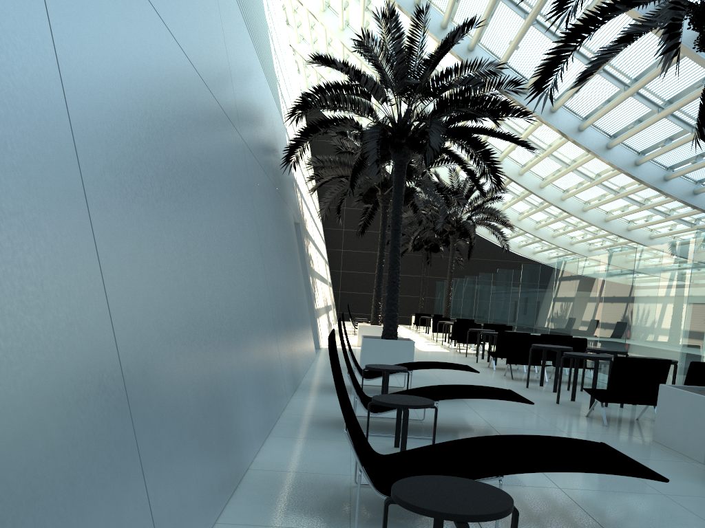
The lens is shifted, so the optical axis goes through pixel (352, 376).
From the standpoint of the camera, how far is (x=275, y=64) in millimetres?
15457

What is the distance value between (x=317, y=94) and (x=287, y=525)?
8.52 metres

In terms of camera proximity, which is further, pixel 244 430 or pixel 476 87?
pixel 476 87

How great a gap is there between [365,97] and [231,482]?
918 centimetres

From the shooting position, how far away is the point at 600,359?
8.61 m

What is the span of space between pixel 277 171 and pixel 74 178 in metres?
9.40

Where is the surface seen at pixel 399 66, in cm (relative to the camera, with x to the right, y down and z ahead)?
(83, -543, 1054)

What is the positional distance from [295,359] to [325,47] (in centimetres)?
2121

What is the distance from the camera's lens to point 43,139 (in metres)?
2.15

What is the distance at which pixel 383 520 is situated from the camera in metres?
2.74

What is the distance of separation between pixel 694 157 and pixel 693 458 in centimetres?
1334

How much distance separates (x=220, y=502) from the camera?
3.74 meters

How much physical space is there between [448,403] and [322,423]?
249 centimetres

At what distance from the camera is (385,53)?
1001cm

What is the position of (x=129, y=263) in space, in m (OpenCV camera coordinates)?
(-1.04, -0.52, 2.81)

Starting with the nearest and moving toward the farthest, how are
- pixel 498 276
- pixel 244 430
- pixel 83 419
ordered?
pixel 83 419
pixel 244 430
pixel 498 276

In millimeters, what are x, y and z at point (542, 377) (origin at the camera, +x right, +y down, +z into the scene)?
(3483, 28, 10984)

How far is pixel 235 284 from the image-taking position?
533 centimetres

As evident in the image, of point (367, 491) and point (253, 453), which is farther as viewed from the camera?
point (253, 453)

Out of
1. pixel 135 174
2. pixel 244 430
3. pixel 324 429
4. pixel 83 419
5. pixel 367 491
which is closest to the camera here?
pixel 83 419

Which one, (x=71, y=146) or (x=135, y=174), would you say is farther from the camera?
(x=135, y=174)

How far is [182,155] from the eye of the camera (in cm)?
416

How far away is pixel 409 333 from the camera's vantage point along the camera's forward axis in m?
26.7
